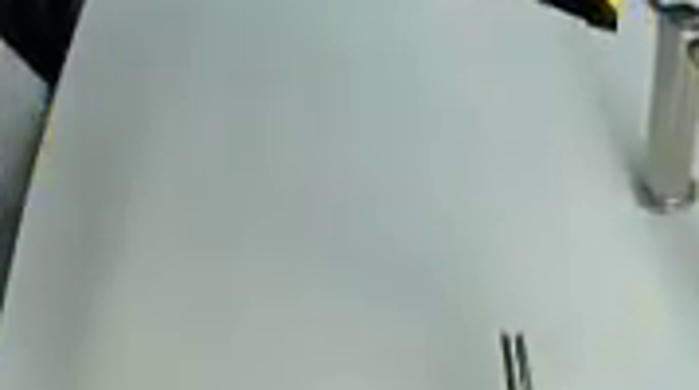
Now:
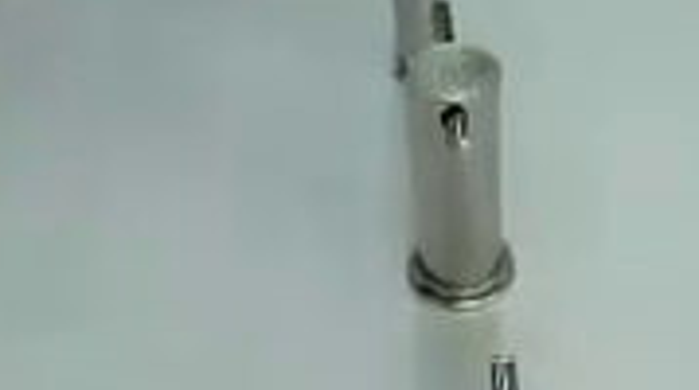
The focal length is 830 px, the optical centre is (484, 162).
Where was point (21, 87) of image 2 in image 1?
[157, 247]
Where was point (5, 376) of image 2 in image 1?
out of view
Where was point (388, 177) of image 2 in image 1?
[681, 334]
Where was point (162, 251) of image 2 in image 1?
out of view
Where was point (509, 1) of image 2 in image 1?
out of view
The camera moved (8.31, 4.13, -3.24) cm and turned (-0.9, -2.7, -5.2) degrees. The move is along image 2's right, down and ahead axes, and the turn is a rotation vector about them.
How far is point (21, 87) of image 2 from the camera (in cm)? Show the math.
Match in image 1: (157, 247)
Lens distortion: too large to triangulate
Depth by eye ~ 27.4 cm
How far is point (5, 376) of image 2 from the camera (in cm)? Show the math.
Match in image 1: out of view, so can't triangulate
Depth by eye ~ 18.4 cm
